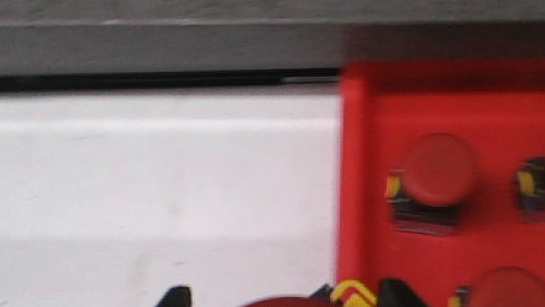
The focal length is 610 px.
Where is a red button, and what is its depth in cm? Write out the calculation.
Pixel: (439, 177)
Edge pixels: (404, 170), (476, 170)
Size in pixels = 476 − 404 = 72 px
True size ≈ 3.4 cm
Distance from the camera = focal length × true size ÷ size in pixels = 610 × 3.4 ÷ 72 = 28.8 cm
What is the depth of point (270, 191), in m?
0.387
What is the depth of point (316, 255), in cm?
36.9
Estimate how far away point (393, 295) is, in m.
0.107
